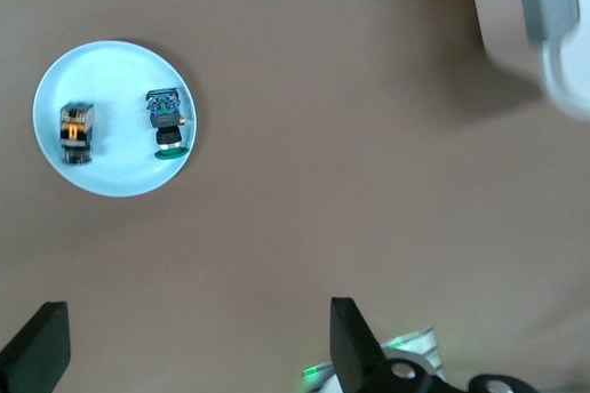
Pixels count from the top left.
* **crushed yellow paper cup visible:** 0
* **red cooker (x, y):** No red cooker visible
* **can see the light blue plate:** 1
